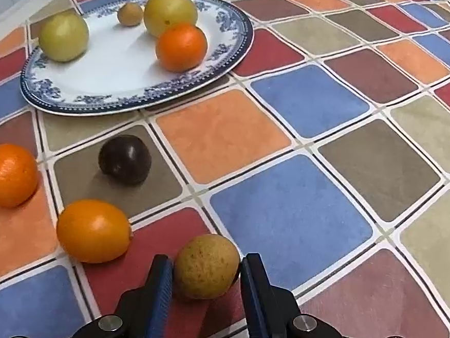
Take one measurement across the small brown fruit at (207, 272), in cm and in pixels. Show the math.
True size: about 2.7 cm
Opposite edges: (207, 233), (207, 300)
Size in pixels = 300 - 233 = 67 px
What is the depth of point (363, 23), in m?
0.296
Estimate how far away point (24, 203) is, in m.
0.178
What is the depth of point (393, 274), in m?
0.138
